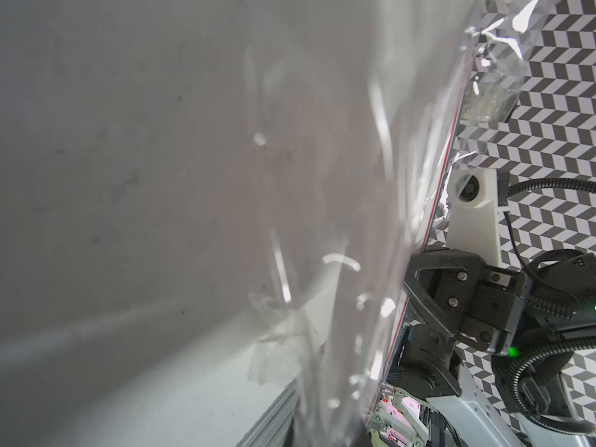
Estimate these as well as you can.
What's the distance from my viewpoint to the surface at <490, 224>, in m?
0.21 meters.
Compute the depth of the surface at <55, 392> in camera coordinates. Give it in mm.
About 60 millimeters from the camera.
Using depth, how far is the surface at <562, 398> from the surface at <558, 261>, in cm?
My estimate is 12 centimeters.
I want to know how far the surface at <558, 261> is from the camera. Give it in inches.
It's roughly 9 inches from the lens.
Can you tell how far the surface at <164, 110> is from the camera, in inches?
Looks like 2 inches.
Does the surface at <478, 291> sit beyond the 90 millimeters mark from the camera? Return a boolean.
true
